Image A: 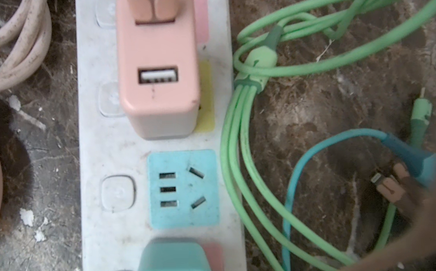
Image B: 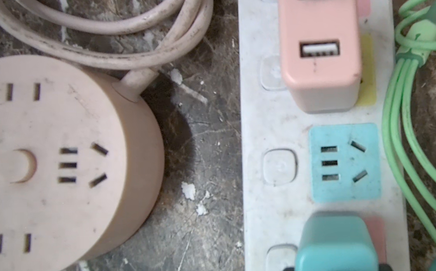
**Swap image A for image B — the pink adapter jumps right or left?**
right

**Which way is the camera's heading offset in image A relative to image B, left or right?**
right

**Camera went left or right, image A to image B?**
left

